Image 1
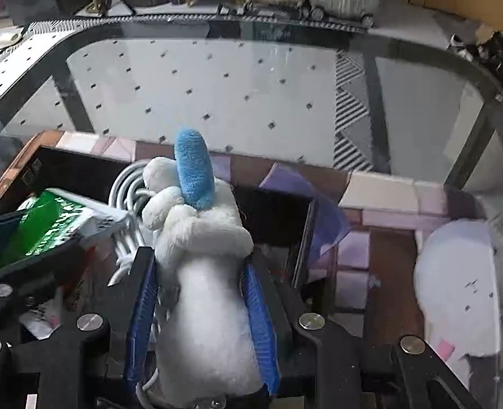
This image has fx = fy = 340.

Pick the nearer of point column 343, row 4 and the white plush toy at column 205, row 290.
the white plush toy at column 205, row 290
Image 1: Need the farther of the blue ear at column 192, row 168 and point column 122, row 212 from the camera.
point column 122, row 212
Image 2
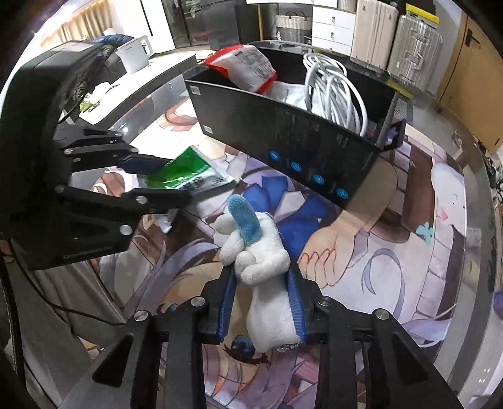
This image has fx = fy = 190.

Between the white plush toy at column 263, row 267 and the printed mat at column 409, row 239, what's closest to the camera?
the white plush toy
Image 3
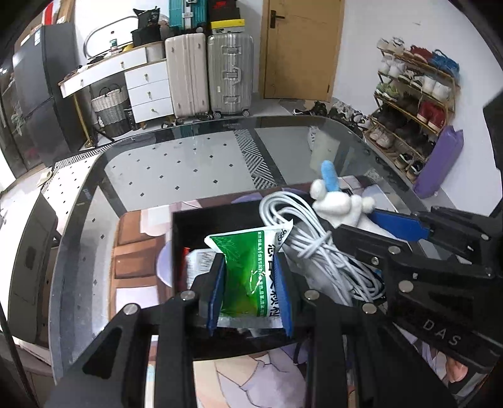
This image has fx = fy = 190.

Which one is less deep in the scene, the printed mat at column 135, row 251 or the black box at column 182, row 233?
the black box
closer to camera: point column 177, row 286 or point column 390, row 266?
point column 390, row 266
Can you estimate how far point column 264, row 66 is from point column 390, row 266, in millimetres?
2118 mm
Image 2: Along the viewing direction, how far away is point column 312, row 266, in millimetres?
136 mm
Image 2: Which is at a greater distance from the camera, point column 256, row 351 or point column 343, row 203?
point column 343, row 203
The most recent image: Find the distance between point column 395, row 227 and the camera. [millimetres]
112 mm
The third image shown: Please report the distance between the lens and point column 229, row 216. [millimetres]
171 mm
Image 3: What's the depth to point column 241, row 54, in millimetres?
1075 mm
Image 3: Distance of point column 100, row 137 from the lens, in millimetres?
1388 mm
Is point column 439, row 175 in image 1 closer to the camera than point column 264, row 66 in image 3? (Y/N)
Y
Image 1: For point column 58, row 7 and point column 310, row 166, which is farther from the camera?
point column 58, row 7
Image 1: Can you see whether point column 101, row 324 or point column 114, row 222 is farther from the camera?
point column 114, row 222
